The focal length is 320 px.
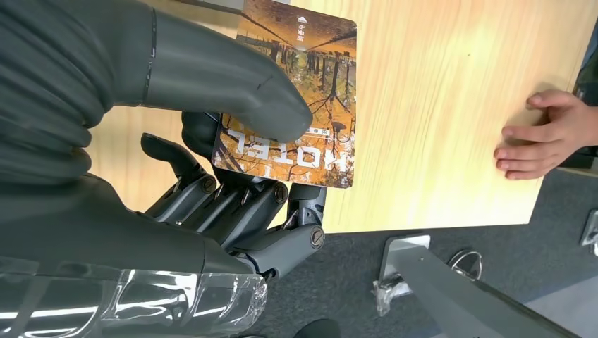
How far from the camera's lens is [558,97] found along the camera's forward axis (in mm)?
383

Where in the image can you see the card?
(329, 91)
